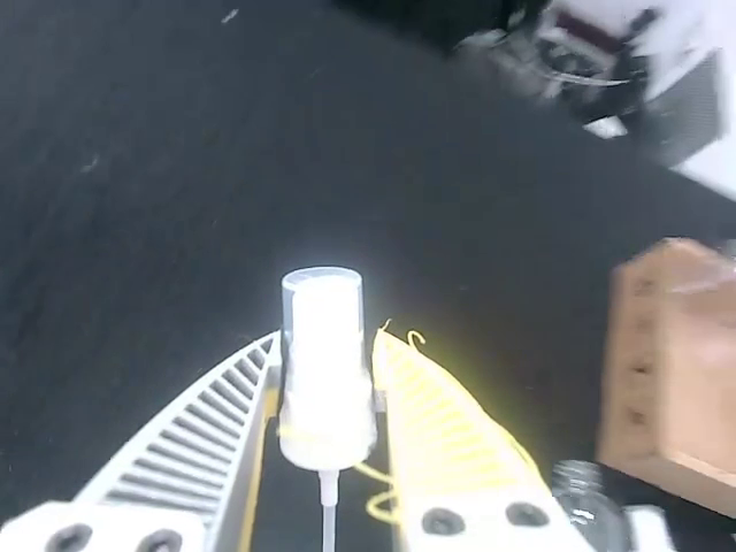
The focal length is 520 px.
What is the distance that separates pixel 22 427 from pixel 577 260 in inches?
13.87

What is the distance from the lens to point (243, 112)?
35.0cm

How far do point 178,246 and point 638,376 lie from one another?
11.50 inches

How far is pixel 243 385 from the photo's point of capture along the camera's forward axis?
0.106 m

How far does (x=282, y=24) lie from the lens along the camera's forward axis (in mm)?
398

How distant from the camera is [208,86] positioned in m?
0.352

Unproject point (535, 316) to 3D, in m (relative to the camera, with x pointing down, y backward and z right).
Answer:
(0.032, -0.348, 0.120)

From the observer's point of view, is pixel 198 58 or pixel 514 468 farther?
pixel 198 58

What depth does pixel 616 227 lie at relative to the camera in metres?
0.399

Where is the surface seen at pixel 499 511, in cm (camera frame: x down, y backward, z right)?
(3.5, -7.5, 2.1)

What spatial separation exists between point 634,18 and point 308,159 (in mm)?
1426

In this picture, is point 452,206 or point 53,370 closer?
point 53,370

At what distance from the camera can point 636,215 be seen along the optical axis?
409 millimetres

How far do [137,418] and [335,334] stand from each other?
7.61 inches

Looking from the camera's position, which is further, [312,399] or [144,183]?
[144,183]

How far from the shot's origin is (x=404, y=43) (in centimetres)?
42.2

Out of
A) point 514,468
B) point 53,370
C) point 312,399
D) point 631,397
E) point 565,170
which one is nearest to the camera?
point 514,468

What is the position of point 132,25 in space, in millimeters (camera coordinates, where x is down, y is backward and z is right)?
(-167, -362, -152)

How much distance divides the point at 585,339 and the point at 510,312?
5.6 centimetres

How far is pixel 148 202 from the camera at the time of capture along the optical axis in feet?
1.013

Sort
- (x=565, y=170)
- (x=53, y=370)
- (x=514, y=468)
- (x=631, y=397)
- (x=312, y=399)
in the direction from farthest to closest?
1. (x=565, y=170)
2. (x=631, y=397)
3. (x=53, y=370)
4. (x=312, y=399)
5. (x=514, y=468)

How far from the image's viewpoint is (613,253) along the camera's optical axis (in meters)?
0.387

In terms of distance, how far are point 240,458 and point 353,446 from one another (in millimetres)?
36
